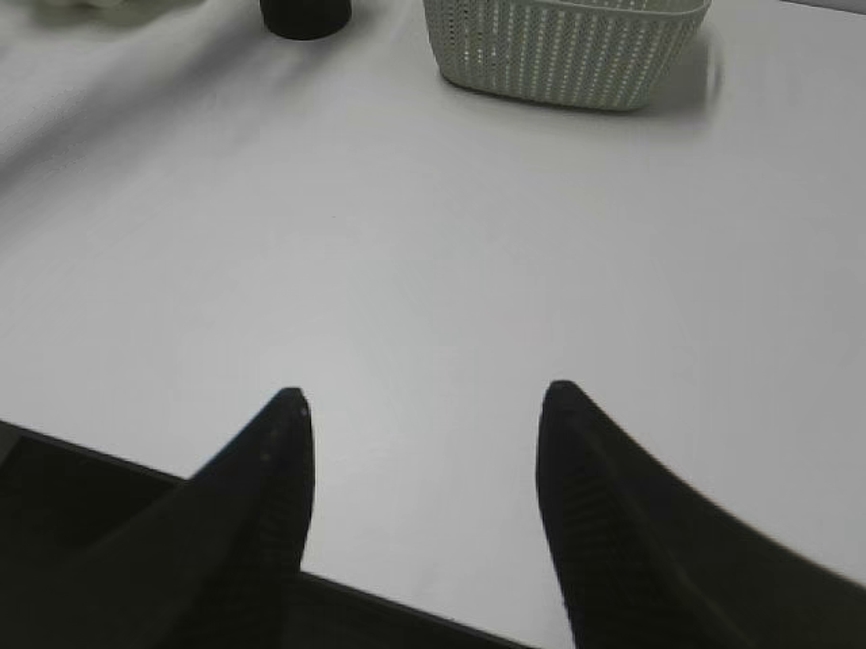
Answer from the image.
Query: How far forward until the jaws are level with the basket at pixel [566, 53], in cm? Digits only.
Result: 39.5
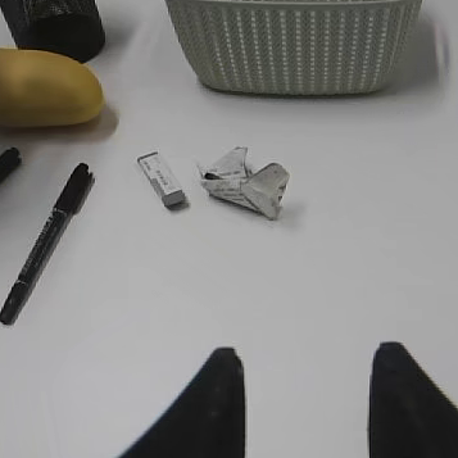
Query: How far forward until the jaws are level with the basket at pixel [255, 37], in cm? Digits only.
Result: 41.1
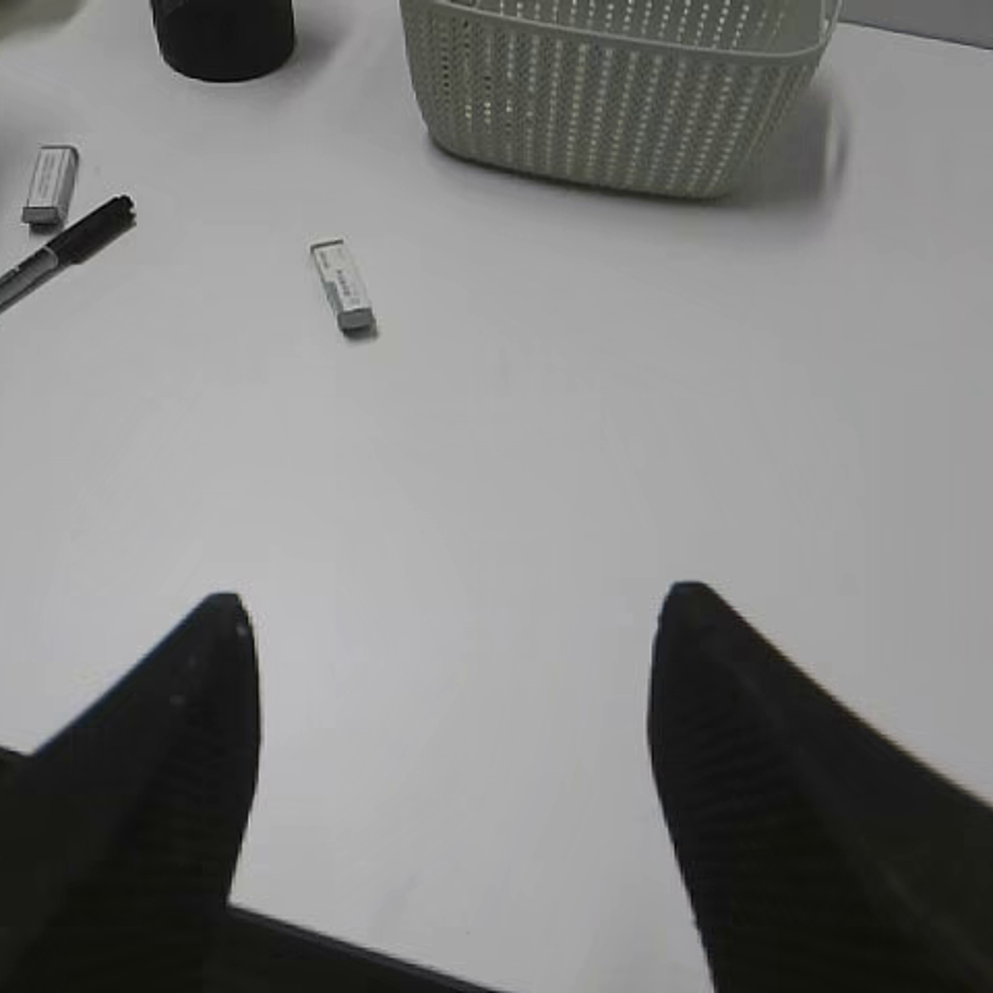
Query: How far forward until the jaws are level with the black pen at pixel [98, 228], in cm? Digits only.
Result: 38.6
